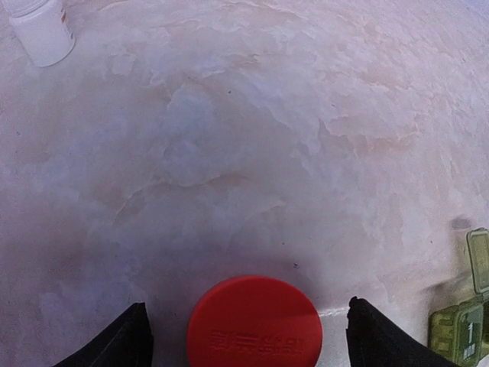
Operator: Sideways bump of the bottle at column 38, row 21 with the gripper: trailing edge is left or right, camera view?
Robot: Right
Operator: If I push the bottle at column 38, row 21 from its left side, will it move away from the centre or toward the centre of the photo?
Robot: Toward the centre
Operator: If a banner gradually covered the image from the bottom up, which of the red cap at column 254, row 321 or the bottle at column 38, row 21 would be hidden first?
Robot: The red cap
